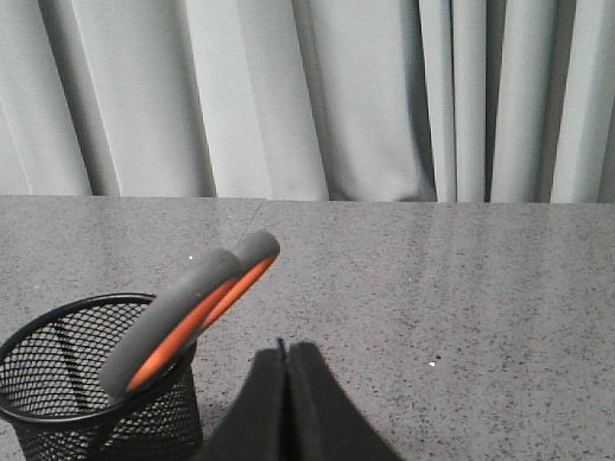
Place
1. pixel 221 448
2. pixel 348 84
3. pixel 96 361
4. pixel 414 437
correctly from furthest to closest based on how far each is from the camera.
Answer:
pixel 348 84 > pixel 414 437 > pixel 96 361 > pixel 221 448

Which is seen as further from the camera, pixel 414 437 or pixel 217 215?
pixel 217 215

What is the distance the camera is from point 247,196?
66.2 centimetres

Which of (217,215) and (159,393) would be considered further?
(217,215)

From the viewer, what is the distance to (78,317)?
290mm

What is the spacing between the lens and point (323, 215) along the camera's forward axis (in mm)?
599

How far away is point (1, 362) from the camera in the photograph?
254 mm

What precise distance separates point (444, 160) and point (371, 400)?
13.19 inches

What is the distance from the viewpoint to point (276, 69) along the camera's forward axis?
59.1 cm

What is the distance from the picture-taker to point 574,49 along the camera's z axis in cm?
56.1

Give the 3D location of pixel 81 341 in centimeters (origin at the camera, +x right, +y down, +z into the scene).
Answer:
(-11.5, 5.6, 29.3)

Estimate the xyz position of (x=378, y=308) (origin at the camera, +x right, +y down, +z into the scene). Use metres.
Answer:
(0.053, 0.059, 0.443)

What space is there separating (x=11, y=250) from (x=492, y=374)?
458 mm

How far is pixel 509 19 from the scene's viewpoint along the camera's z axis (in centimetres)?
57.1

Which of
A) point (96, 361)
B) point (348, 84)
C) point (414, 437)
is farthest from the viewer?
point (348, 84)

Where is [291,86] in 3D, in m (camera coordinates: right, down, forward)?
(-0.017, -0.149, 0.602)

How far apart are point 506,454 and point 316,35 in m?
0.451

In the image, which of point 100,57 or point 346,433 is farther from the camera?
point 100,57

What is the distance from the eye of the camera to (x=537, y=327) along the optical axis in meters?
0.410

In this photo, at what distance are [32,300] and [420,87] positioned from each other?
0.427 metres

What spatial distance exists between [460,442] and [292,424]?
263mm

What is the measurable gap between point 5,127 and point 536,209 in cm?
60.6

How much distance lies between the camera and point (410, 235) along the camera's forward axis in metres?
0.547
